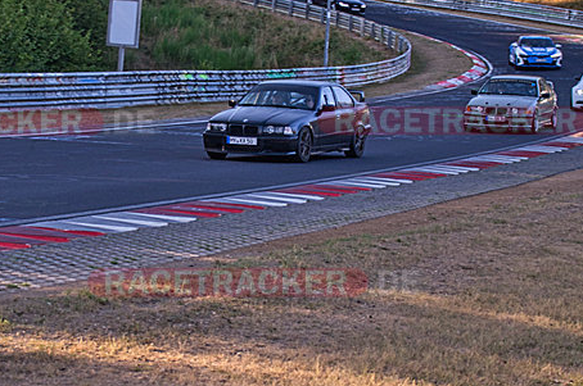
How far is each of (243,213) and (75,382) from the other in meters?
7.52

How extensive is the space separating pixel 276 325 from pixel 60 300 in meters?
1.59

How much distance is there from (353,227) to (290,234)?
3.36 feet

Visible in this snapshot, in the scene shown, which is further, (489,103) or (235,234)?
(489,103)

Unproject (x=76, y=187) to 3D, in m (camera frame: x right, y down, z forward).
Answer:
(-2.93, -0.07, 14.54)

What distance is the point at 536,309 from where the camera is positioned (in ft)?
28.1

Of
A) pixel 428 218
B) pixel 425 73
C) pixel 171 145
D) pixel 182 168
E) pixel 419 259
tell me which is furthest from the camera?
pixel 425 73

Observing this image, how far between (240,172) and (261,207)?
370 cm

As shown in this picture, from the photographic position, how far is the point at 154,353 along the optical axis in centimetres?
668

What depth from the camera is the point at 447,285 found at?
9.35 m

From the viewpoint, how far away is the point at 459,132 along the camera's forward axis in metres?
28.5

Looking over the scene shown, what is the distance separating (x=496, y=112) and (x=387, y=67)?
19346 mm

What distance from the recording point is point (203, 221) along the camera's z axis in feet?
40.9

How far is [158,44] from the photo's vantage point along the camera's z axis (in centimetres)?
4970

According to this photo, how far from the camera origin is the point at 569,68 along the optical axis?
50.2 meters

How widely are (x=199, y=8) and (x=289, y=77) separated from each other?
2182 centimetres

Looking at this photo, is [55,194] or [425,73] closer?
[55,194]

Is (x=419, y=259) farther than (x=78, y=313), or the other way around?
(x=419, y=259)

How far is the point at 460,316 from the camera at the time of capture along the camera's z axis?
26.9 feet

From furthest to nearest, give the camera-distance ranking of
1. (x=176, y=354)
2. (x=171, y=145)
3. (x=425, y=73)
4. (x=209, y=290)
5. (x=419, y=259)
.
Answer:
(x=425, y=73), (x=171, y=145), (x=419, y=259), (x=209, y=290), (x=176, y=354)

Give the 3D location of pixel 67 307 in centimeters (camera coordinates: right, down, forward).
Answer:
(-160, 82, 763)

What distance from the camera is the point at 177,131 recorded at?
25660 millimetres

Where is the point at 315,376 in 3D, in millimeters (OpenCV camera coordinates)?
(138, 1080, 6371)
